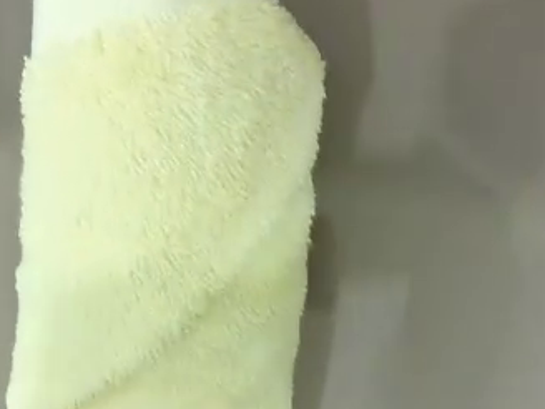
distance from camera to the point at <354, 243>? It's about 19.0 cm away.
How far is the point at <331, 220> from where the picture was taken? Roughly 19.0 cm.
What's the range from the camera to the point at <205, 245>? About 13.1 cm.
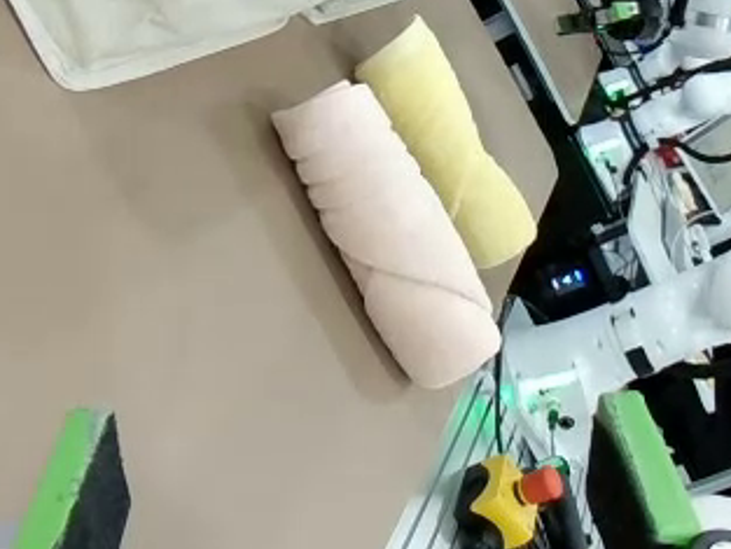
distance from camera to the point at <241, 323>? It's about 46.1 cm away.
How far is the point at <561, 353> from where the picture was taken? Roughly 111.2 cm.
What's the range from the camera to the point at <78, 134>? About 40.1 cm.
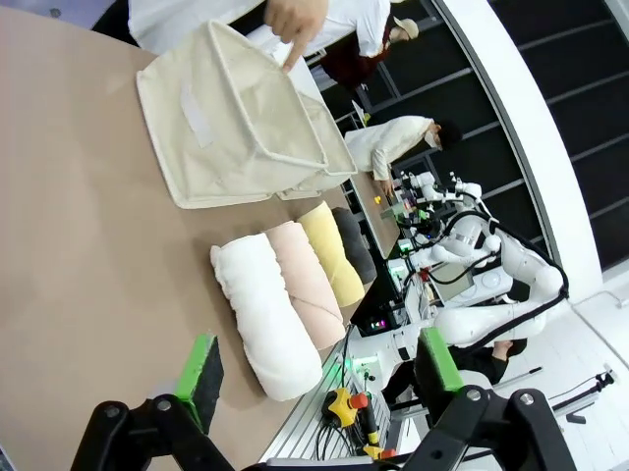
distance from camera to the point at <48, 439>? It's about 17.5 cm away.
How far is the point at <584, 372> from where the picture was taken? Roughly 254.6 cm.
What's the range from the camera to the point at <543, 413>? About 7.8 cm.
